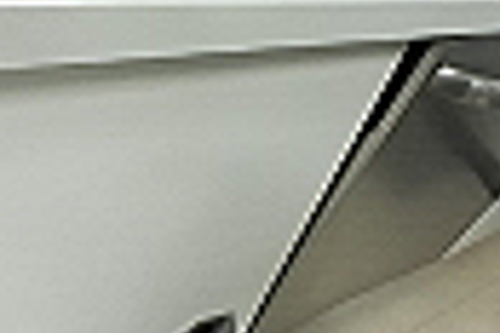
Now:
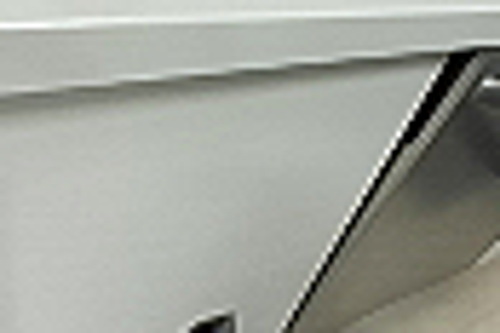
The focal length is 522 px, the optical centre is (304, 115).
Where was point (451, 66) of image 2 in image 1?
[411, 54]
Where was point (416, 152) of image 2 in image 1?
[376, 140]
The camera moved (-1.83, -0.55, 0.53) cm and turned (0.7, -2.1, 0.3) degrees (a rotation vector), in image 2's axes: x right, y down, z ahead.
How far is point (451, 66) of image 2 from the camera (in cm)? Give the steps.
Same point in image 1: (411, 54)
Lens distortion: small
Without the rotation = (411, 54) rotated by (-0.7, 2.1, -0.3) degrees = (431, 59)
Shift in x = 431 − 451 = -20 px
Pixels from centre = 431 − 304 = 127 px
Depth = (focal length × move right − pixels from centre × move ahead) ÷ shift = (522 × (-1.83) − 127 × 0.53) ÷ (-20) = (-955.26 − 67.31) ÷ (-20) = -1022.57 ÷ (-20) = 51.1 cm
